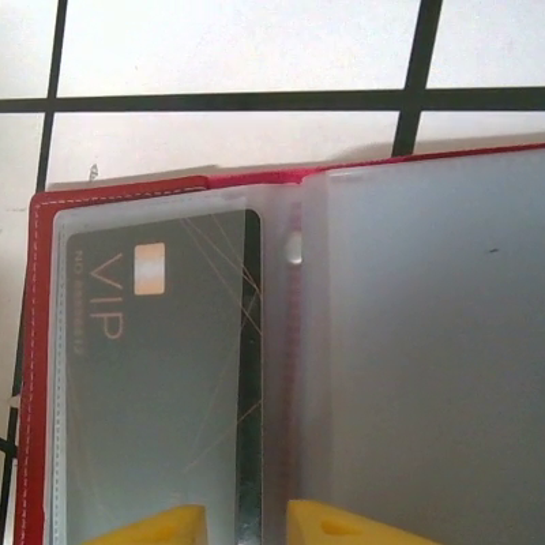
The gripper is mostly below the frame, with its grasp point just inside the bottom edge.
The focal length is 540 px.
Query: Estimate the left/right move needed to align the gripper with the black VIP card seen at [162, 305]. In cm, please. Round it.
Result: left: 2
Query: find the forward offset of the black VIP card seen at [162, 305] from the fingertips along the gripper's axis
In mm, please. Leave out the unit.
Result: 42
